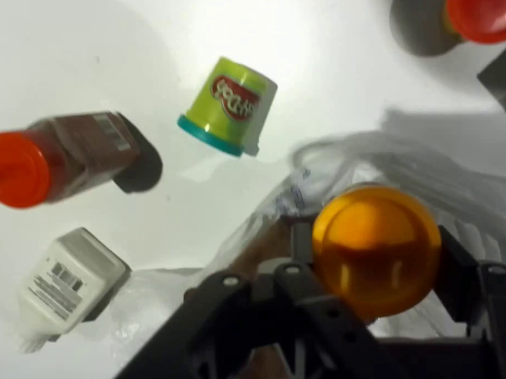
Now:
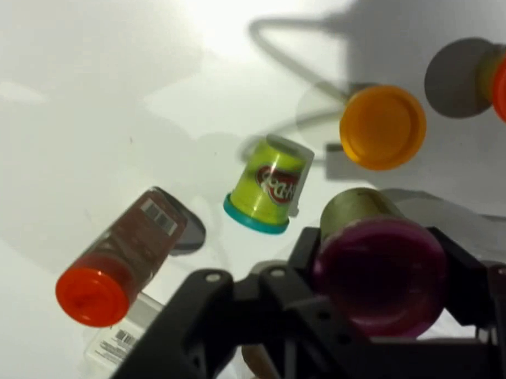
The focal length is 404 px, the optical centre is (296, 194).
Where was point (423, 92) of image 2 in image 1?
[388, 21]
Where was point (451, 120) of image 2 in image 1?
[414, 58]
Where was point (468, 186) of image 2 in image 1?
[433, 132]
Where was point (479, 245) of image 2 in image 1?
[435, 172]
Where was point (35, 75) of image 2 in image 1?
out of view
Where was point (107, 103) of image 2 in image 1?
[80, 19]
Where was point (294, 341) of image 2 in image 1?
on the gripper
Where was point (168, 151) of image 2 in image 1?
[133, 73]
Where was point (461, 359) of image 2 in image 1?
on the gripper
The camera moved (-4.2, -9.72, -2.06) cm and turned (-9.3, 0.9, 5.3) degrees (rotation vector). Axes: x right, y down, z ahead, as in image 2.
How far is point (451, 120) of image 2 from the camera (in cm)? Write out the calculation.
Same point in image 1: (414, 58)
Lens distortion: small
Without the rotation = (414, 58) rotated by (9.3, -0.9, -5.3) degrees = (399, -30)
Parallax in y = -30 − 120 = -150 px
Pixels from centre = -30 − 194 = -224 px
Depth = (focal length × move down − pixels from centre × move ahead) ÷ parallax = (404 × (-9.72) − (-224) × (-2.06)) ÷ (-150) = (-3926.88 − 461.44) ÷ (-150) = -4388.32 ÷ (-150) = 29.3 cm
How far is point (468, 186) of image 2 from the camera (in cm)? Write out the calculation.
Same point in image 1: (433, 132)
Lens distortion: small
Without the rotation = (433, 132) rotated by (9.3, -0.9, -5.3) degrees = (422, 50)
Parallax in y = 50 − 186 = -136 px
Pixels from centre = 50 − 194 = -144 px
Depth = (focal length × move down − pixels from centre × move ahead) ÷ parallax = (404 × (-9.72) − (-144) × (-2.06)) ÷ (-136) = (-3926.88 − 296.64) ÷ (-136) = -4223.52 ÷ (-136) = 31.1 cm
